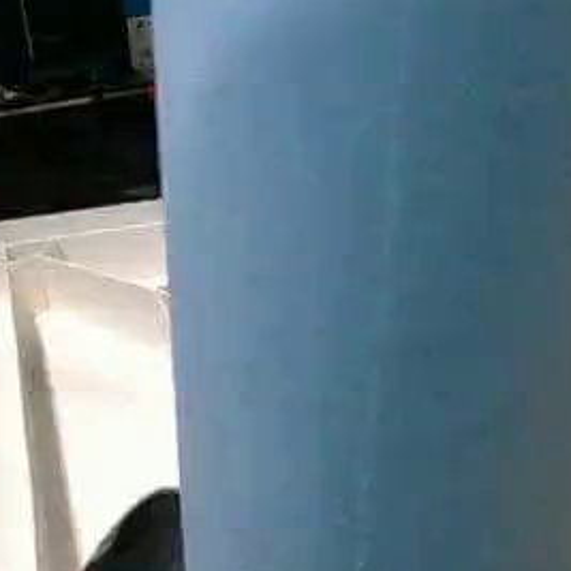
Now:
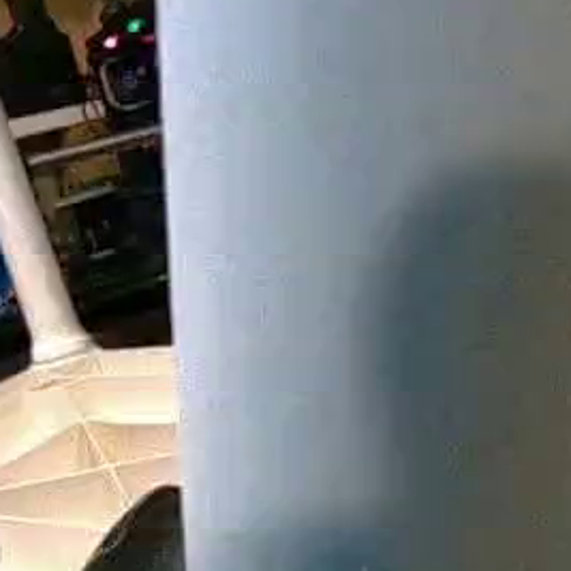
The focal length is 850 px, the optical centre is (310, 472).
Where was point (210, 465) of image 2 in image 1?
moved
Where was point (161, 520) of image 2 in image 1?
on the gripper
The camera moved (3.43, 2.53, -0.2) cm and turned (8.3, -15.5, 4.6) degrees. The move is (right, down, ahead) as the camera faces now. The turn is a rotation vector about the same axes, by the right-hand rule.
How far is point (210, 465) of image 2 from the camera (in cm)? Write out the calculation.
In image 1: it moved, so can't triangulate
Depth by eye ≈ 6.1 cm
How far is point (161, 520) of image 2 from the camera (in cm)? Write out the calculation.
In image 1: it moves with the camera, so can't triangulate
Depth by eye ≈ 8.1 cm
